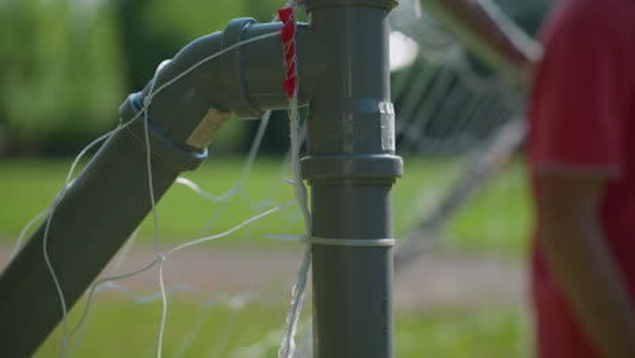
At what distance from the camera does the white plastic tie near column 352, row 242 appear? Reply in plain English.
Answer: The white plastic tie near column 352, row 242 sits about 0.553 m away.
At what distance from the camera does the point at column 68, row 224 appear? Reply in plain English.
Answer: The point at column 68, row 224 sits about 0.596 m away.
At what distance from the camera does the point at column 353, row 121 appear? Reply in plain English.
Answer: The point at column 353, row 121 sits about 0.553 m away.
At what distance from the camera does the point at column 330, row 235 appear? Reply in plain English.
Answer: The point at column 330, row 235 sits about 0.560 m away.
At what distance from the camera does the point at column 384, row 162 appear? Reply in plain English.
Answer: The point at column 384, row 162 sits about 0.555 m away.
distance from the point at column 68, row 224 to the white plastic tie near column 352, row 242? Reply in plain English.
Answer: roughly 0.185 m
